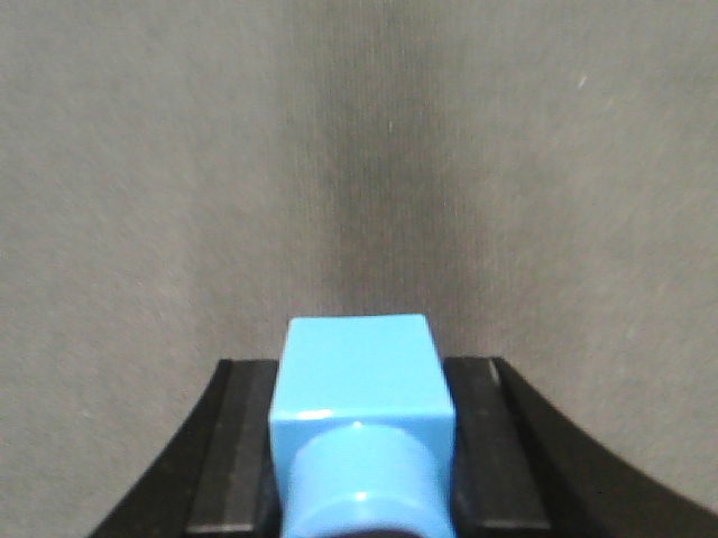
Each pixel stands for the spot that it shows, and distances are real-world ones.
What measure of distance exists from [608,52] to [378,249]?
0.140 m

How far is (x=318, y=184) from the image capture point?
0.834 feet

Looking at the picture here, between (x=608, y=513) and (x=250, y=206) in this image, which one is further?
(x=250, y=206)

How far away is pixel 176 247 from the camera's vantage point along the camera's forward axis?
0.833ft

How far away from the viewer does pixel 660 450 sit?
24.1cm

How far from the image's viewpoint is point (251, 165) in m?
0.257

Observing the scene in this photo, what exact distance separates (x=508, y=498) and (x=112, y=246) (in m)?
0.225

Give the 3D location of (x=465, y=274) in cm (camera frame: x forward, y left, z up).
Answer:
(24.8, -4.8, -1.0)

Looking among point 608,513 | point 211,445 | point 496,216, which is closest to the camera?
point 608,513

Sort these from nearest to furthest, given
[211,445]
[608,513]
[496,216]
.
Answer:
[608,513], [211,445], [496,216]

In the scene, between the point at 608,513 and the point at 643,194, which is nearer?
the point at 608,513

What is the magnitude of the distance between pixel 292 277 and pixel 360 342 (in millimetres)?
153

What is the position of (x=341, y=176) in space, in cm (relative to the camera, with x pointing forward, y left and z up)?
(25.4, 0.8, 3.4)

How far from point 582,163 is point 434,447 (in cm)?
20.3

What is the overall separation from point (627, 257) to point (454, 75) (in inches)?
4.44

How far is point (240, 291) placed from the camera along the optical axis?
9.85 inches

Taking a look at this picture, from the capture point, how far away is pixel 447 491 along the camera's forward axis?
8.3 cm

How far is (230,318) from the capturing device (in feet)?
0.817

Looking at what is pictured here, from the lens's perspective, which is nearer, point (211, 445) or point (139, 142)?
point (211, 445)

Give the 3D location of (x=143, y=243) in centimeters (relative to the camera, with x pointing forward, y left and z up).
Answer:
(25.5, 9.8, 0.3)

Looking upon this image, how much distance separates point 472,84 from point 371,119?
4.9 centimetres

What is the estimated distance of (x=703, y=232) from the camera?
0.249 m

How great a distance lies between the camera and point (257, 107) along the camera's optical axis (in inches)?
10.21
